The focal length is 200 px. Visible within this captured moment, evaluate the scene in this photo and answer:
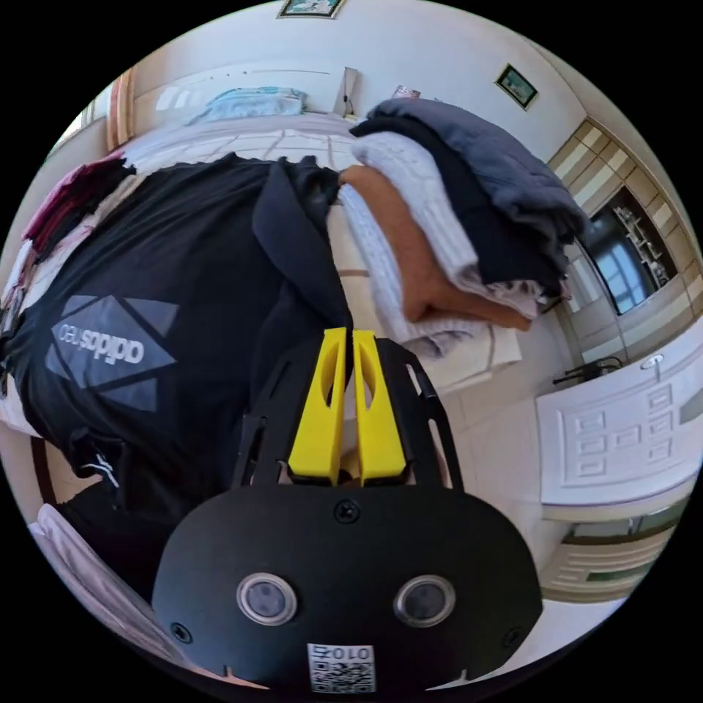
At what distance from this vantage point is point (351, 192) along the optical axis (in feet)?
1.173

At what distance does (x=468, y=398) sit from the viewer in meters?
1.317

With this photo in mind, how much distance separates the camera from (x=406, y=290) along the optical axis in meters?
0.239

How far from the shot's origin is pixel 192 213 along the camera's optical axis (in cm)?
29.0

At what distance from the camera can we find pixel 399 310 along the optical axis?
0.911 feet

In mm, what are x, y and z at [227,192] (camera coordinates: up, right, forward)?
(381, -288, 328)

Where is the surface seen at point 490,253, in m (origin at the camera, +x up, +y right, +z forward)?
(0.105, 0.139, 0.162)

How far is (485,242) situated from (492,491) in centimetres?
183.0

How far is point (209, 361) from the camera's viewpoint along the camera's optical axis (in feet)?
0.750

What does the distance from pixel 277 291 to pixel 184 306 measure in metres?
0.145

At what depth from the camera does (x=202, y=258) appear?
26.1 cm

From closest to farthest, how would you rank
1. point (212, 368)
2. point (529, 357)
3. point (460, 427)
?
point (212, 368) < point (460, 427) < point (529, 357)

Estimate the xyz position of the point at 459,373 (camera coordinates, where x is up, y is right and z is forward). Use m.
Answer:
(-0.032, 0.221, 0.387)

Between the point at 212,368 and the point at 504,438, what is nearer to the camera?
the point at 212,368

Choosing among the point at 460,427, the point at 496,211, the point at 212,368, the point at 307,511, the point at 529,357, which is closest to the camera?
the point at 307,511

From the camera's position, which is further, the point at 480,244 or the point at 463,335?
the point at 463,335

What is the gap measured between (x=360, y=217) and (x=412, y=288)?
21.5cm

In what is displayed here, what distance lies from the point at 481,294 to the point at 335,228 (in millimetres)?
308

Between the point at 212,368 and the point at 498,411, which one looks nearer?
the point at 212,368

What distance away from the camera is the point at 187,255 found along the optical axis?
0.258 m

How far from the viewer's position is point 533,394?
1583mm

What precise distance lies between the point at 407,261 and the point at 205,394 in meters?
0.304

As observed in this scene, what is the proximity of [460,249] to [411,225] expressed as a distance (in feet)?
0.282
